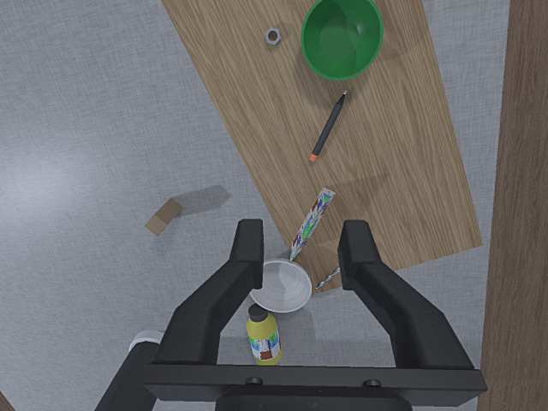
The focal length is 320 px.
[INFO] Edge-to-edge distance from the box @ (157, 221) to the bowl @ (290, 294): 13.6 cm
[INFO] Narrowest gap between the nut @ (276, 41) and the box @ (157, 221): 24.8 cm
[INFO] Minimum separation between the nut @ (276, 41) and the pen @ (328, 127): 9.5 cm
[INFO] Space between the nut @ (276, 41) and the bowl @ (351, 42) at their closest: 2.9 cm
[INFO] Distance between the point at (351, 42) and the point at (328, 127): 9.5 cm
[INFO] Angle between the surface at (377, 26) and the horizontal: 70°
